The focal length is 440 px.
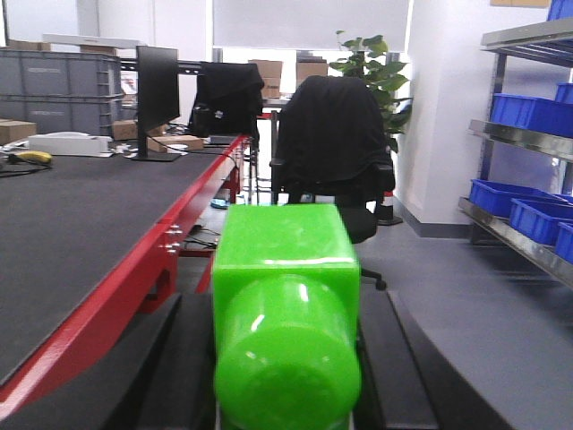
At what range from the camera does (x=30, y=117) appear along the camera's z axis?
7.297 feet

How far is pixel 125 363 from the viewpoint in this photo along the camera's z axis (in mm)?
82

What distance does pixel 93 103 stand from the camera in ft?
7.23

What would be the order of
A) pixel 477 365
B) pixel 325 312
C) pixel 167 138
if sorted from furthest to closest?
1. pixel 167 138
2. pixel 477 365
3. pixel 325 312

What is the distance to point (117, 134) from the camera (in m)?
2.30

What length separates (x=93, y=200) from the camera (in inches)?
49.74

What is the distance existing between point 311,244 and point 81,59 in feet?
7.66

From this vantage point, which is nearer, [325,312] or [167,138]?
[325,312]

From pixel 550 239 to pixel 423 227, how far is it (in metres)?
0.96

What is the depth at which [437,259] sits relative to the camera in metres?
2.65

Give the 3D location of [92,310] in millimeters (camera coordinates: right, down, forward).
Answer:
(-291, 183, 710)

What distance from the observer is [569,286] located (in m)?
1.85

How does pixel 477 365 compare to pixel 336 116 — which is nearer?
pixel 477 365

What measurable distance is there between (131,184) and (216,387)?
4.746 feet

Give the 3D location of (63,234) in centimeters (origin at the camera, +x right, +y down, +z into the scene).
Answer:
(-48.0, 8.7, 100.9)

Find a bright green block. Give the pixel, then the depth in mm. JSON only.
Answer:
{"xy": [284, 260], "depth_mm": 88}

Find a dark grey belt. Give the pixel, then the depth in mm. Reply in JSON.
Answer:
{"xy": [72, 216], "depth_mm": 1132}

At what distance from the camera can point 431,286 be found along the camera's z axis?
2331 millimetres

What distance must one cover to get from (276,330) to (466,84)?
9.836 feet
